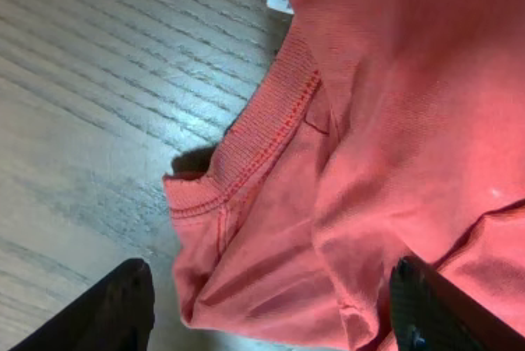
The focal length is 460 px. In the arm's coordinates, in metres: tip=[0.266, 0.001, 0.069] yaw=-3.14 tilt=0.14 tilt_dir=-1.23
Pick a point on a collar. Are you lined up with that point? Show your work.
Collar: pixel (256, 148)
Where the gripper would land: (280, 145)
Error right in the image ≈ -0.009 m
Error up in the image ≈ -0.003 m
Image right, in the arm's axes = (cos(yaw), sin(yaw)) = (cos(-3.14), sin(-3.14)) = (-1.000, -0.002)
Image up, in the arm's axes = (-sin(yaw), cos(yaw)) = (0.002, -1.000)
Move = error right × image right + error up × image up = -0.009 × (-1.000, -0.002) + (-0.003) × (0.002, -1.000) = (0.009, 0.003) m
New position = tip + move = (0.266, 0.001) + (0.009, 0.003) = (0.275, 0.004) m
Length of the move = √(0.009² + 0.003²) = 0.009 m
Lined up (within 0.02 m)? 0.009 < 0.02, so yes
